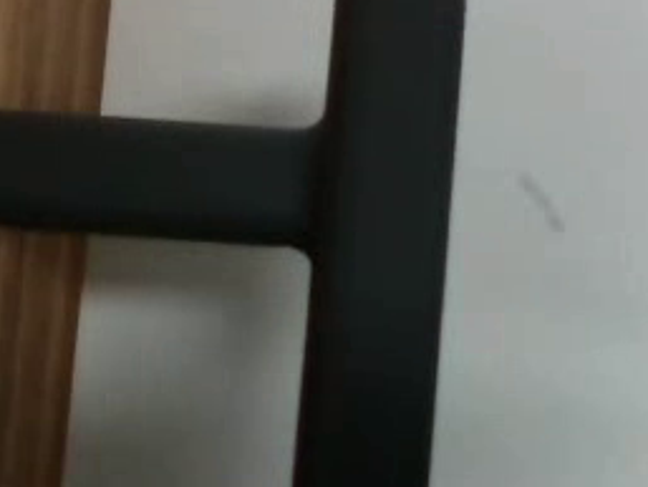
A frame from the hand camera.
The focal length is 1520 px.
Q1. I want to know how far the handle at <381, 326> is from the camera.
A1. 16.8 cm.

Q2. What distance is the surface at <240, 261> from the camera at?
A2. 22.9 cm.

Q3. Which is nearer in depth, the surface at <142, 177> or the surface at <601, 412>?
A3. The surface at <142, 177>.

